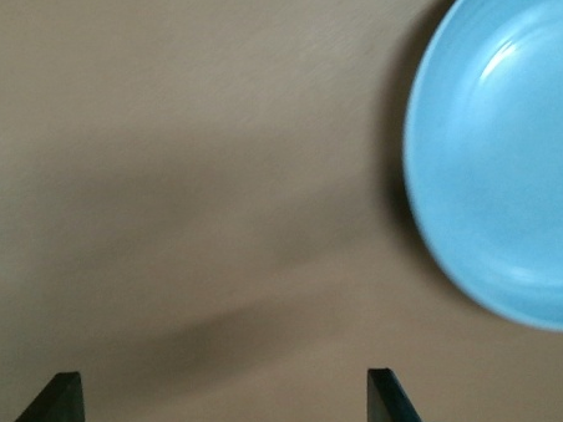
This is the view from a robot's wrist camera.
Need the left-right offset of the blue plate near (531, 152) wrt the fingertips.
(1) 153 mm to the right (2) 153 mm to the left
1
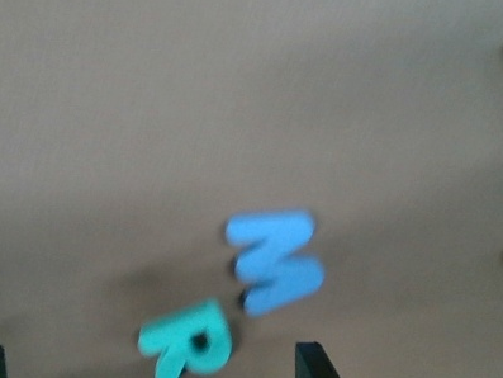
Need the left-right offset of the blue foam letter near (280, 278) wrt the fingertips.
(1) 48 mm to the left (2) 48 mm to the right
2
